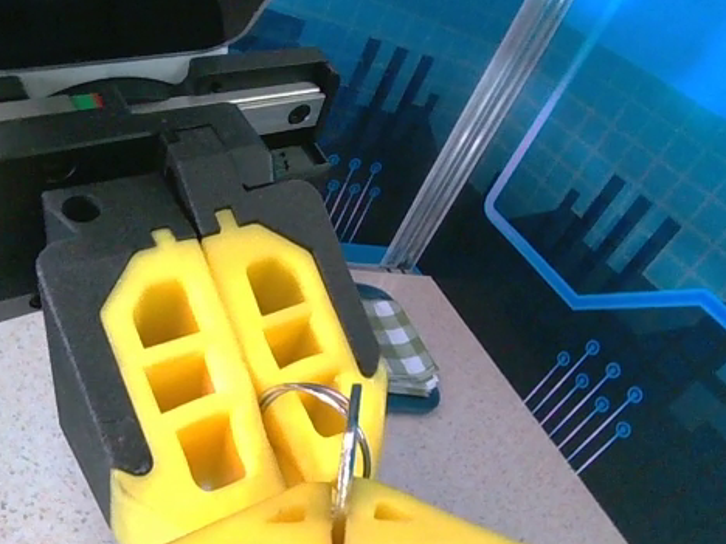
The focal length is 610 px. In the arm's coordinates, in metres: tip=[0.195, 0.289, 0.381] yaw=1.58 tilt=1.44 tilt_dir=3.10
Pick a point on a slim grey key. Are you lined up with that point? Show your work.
Slim grey key: pixel (349, 445)
Going straight down, the gripper lands at: (337, 513)
Gap right in the picture ≈ -0.004 m
Gap up in the picture ≈ 0.001 m
Picture right, in the arm's axes = (cos(yaw), sin(yaw)) = (cos(1.58), sin(1.58)) = (-0.009, 1.000)
Picture up, in the arm's axes = (-sin(yaw), cos(yaw)) = (-1.000, -0.009)
Move = gap right × picture right + gap up × picture up = -0.004 × (-0.009, 1.000) + 0.001 × (-1.000, -0.009) = (-0.001, -0.004) m
Goal = tip + move = (0.195, 0.289) + (-0.001, -0.004) = (0.194, 0.285) m
Length of the move = √((-0.001)² + (-0.004)²) = 0.004 m
Lined up (within 0.02 m)? 0.004 < 0.02, so yes
